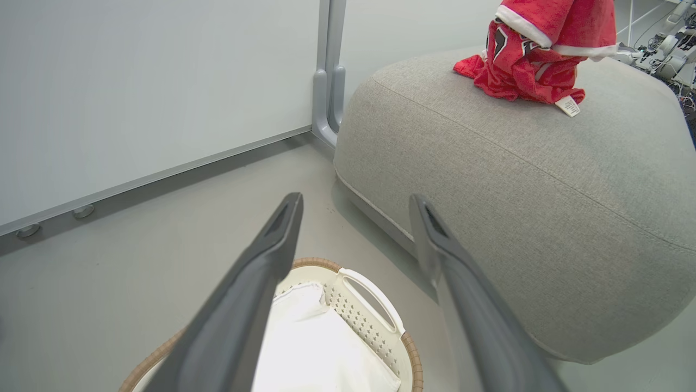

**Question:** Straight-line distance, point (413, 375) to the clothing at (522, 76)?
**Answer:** Best guess: 0.408 m.

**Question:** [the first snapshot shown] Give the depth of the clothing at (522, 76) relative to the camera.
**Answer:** That's 0.348 m.

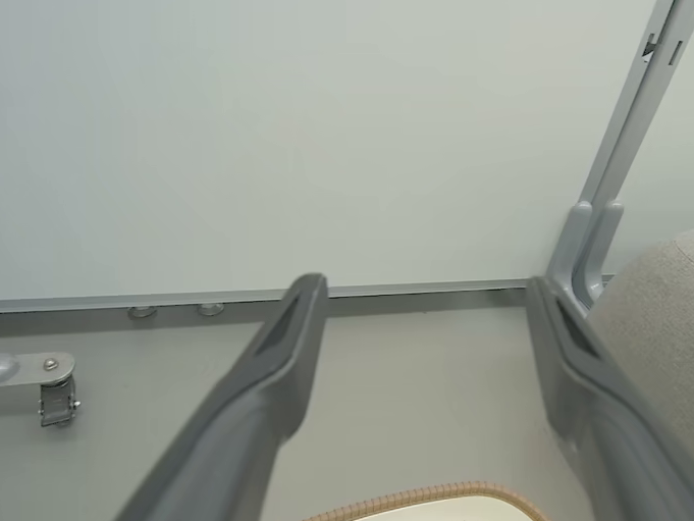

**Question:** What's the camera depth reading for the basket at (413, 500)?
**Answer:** 0.423 m from the camera.

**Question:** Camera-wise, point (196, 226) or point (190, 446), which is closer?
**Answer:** It looks like point (190, 446) is nearer.

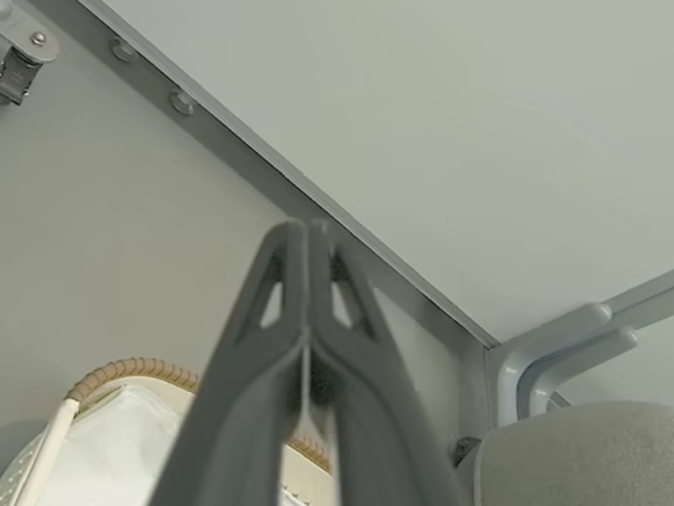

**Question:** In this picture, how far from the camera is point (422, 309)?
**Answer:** Maybe 0.972 m.

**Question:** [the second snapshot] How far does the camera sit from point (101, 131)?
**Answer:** That's 0.597 m.

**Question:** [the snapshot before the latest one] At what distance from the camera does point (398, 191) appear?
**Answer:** 0.704 m or so.

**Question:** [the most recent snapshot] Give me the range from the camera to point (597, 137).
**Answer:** It's about 0.748 m away.

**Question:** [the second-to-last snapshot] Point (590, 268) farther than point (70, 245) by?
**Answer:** 0.184 m.

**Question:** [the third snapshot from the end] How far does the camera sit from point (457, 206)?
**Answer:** Roughly 0.391 m.

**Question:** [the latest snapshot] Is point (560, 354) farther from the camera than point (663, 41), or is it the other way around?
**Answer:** Point (560, 354) is the more distant one.

